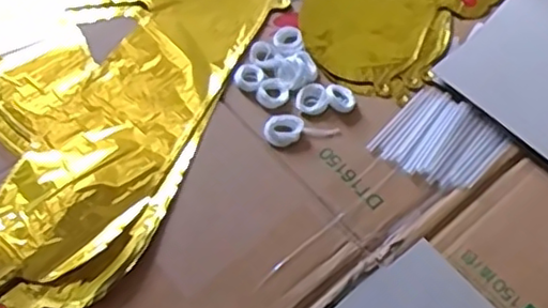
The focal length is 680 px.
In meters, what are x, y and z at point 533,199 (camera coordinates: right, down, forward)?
(0.206, 0.036, 0.566)

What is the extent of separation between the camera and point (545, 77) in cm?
62.4

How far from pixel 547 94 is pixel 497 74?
4.5 cm

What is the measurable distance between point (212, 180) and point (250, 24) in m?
0.170

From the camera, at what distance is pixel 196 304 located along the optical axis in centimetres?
49.1

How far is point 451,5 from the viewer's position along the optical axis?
66.7cm

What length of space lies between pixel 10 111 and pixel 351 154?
11.44 inches

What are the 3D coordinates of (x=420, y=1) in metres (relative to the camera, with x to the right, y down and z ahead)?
(0.139, -0.146, 0.665)

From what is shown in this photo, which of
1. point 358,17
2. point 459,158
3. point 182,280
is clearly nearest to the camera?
point 182,280

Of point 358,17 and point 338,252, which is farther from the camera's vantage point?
point 358,17

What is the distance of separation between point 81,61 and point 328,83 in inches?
8.72

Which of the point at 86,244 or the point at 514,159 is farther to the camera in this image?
the point at 514,159

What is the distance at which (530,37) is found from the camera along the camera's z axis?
2.121 feet

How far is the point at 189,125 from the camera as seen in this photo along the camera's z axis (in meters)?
0.568

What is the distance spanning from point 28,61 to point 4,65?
0.021 metres

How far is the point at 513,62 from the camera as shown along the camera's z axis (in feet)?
2.061

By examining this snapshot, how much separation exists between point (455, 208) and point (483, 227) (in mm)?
25

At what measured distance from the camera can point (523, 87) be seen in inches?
24.22

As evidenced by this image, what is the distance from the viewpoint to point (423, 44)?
2.094ft

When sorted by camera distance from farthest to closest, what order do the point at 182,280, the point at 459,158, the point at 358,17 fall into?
the point at 358,17 → the point at 459,158 → the point at 182,280

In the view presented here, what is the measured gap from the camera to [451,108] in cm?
60.1

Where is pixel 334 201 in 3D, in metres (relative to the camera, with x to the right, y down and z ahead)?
(0.048, 0.038, 0.549)
